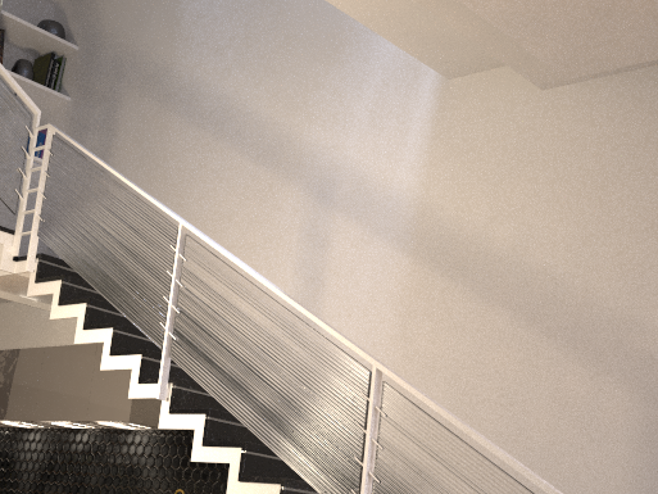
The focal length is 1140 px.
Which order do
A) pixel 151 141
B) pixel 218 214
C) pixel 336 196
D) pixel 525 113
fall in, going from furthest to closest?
1. pixel 151 141
2. pixel 218 214
3. pixel 336 196
4. pixel 525 113

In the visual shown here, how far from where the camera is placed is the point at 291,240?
708 centimetres

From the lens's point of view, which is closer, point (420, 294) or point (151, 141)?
point (420, 294)

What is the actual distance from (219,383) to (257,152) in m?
2.18

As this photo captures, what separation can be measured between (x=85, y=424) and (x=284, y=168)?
2197 millimetres

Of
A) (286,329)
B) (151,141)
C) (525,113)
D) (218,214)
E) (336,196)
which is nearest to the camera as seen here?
(286,329)

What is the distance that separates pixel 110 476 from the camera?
24.9ft

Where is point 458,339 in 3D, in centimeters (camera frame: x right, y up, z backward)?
(69, -49, -606)

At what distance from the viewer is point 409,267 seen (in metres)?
6.41

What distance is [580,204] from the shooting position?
580 centimetres

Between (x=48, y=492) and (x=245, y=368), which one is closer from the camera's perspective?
(x=245, y=368)

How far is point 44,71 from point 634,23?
558 cm

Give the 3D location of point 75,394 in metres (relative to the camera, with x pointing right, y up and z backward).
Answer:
(-1.71, -0.99, -7.53)

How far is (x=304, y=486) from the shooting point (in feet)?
17.9

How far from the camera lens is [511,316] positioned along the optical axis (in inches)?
232

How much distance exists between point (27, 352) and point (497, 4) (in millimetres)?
4532

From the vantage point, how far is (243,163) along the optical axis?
7579mm

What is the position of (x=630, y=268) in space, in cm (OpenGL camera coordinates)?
(144, -11, -552)

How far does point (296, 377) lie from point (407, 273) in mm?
1230

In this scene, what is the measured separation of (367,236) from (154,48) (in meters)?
2.84

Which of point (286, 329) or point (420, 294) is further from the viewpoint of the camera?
point (420, 294)

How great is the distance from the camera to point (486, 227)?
6141mm

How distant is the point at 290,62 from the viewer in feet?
24.7
